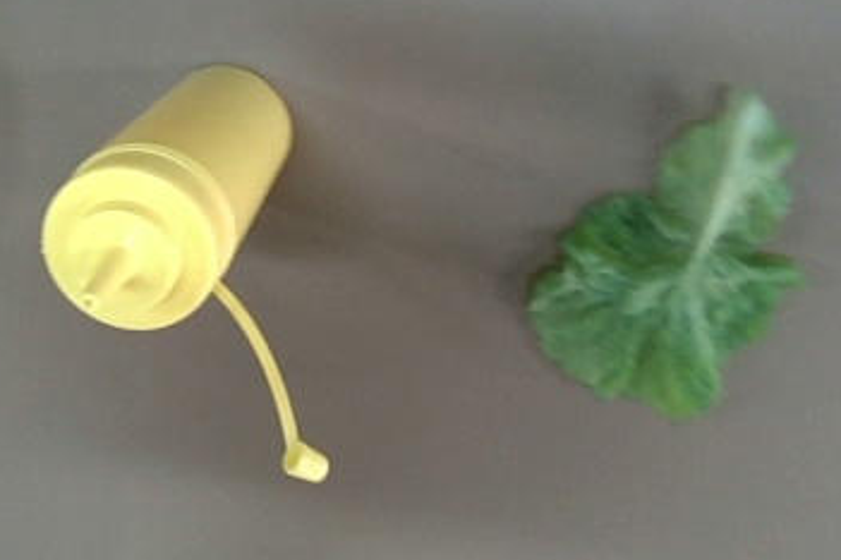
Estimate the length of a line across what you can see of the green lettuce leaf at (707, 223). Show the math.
Physical size: about 15.9 cm
Opposite edges: (591, 386), (778, 125)
Size in the image = sqrt((778 - 591)^2 + (386 - 125)^2) = 321 px
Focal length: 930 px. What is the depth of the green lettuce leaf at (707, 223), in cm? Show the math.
Depth = focal length * physical size / size in the image = 930 * 15.9 / 321 = 46.1 cm
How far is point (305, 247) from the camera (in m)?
0.488
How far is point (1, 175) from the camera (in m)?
0.491
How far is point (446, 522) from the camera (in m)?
0.545
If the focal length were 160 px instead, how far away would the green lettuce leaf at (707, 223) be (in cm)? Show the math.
Depth = focal length * physical size / size in the image = 160 * 15.9 / 321 = 7.9 cm
